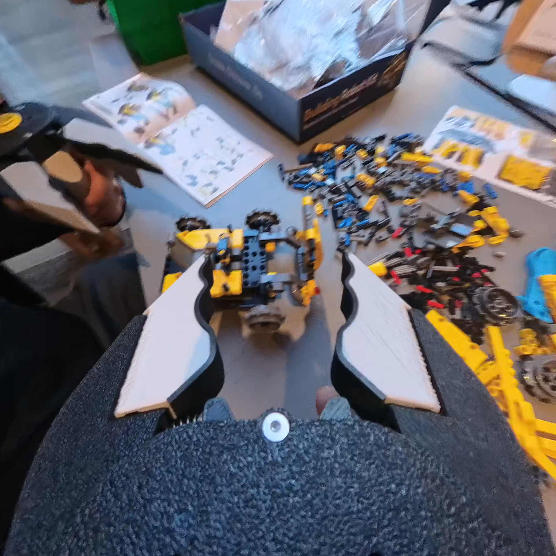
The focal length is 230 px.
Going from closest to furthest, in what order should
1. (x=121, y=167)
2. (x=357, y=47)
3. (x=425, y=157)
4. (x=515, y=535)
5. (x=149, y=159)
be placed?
(x=515, y=535), (x=149, y=159), (x=121, y=167), (x=425, y=157), (x=357, y=47)

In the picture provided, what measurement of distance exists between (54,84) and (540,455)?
10.101ft

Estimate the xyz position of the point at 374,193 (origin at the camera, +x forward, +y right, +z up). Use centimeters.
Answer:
(29.5, 12.2, 10.8)

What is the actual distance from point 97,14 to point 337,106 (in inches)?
146.69

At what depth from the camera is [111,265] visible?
0.39m

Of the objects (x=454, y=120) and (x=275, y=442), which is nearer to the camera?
(x=275, y=442)

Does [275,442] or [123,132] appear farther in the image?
[123,132]

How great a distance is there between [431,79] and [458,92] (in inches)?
2.06

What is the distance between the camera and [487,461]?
50 millimetres

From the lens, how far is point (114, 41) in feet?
1.72

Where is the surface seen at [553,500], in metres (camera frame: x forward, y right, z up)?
(0.170, 0.201, -0.162)

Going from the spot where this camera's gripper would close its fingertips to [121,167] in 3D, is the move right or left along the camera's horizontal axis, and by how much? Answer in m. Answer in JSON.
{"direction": "left", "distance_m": 0.158}

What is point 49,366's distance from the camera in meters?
0.23

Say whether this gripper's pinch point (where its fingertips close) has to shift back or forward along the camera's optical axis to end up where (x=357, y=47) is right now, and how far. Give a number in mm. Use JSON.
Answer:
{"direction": "forward", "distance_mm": 188}

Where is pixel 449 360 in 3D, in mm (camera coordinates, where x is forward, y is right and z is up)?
(72, 53, -25)

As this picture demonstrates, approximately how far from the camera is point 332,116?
34.3cm

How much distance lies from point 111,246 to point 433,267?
4.188 feet

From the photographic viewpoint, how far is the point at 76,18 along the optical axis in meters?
2.39

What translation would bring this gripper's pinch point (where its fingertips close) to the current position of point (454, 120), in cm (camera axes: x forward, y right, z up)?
(19.7, 26.5, 22.2)

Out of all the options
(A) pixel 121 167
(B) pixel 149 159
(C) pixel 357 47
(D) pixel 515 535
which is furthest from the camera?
(C) pixel 357 47

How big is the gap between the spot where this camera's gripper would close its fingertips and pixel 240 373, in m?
0.13

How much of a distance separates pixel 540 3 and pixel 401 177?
235 millimetres

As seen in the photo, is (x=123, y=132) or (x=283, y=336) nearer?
(x=283, y=336)

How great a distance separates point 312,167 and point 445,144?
19.5 centimetres

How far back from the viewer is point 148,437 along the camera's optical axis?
53 mm

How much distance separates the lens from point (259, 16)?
37.3 centimetres

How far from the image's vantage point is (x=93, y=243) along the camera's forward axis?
40.88 inches
